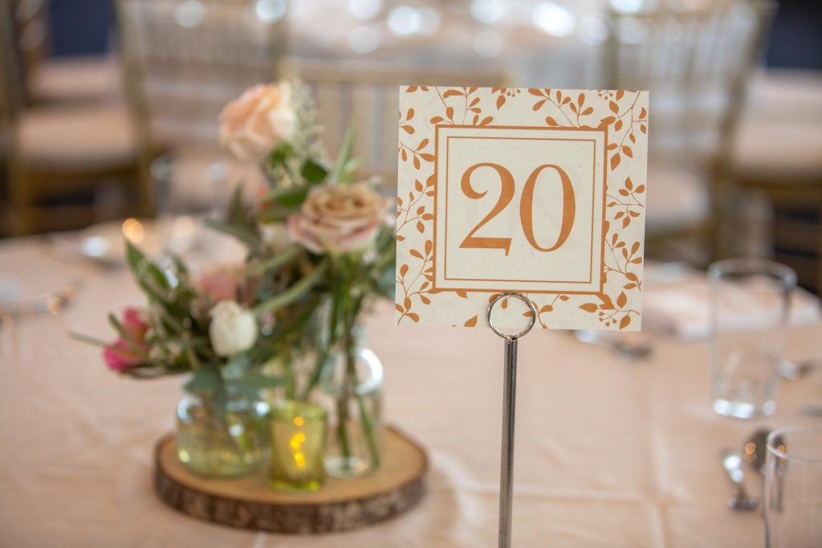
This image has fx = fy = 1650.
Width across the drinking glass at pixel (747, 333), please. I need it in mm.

about 64 mm

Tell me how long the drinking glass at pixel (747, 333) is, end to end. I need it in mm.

about 143 mm

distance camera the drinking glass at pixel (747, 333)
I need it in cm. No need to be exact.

about 150 cm

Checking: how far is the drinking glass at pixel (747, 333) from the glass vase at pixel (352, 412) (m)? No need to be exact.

about 0.41 m

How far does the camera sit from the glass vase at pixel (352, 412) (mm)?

about 1291 mm

